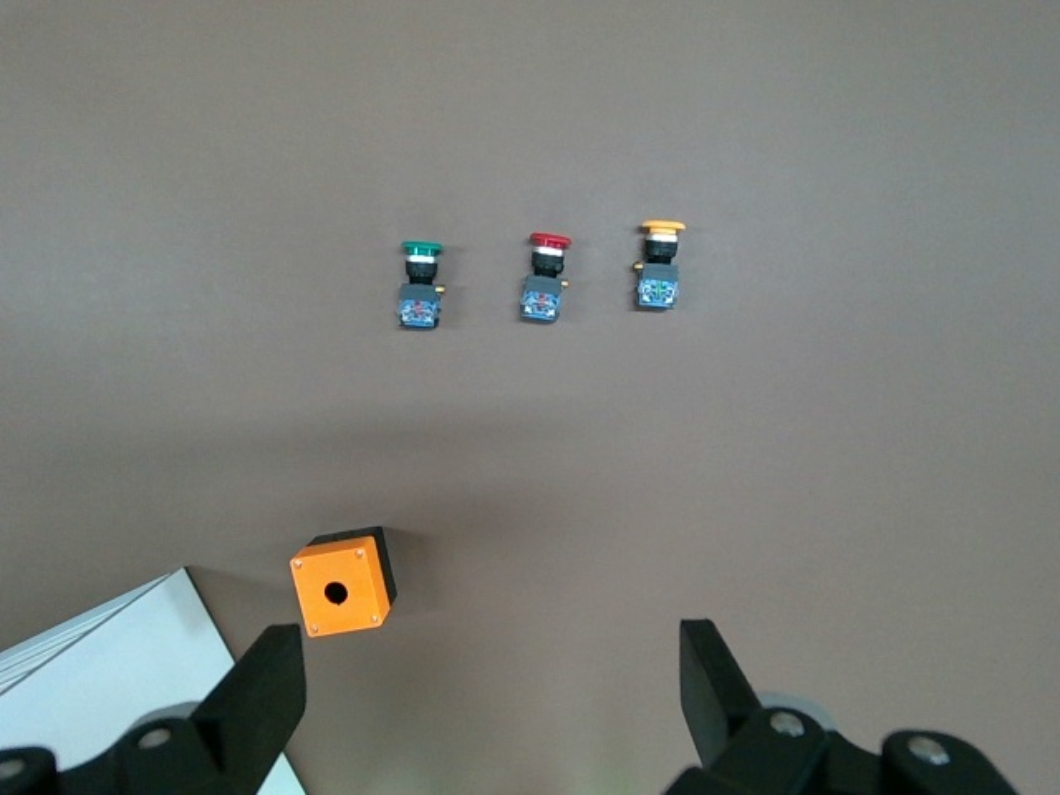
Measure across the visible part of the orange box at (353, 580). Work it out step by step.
Physical size ≈ 8.9 cm
Endpoints: (296, 593), (392, 572)
Size in pixels = √((392 − 296)² + (593 − 572)²) = 98 px
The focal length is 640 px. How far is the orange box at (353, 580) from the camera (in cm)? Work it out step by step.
Depth = focal length × physical size / size in pixels = 640 × 8.9 / 98 = 58.1 cm
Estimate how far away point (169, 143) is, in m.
0.598
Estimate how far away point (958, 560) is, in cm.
63.7
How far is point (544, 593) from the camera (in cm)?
65.1
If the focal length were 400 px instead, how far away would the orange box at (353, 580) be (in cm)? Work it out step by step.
Depth = focal length × physical size / size in pixels = 400 × 8.9 / 98 = 36.3 cm
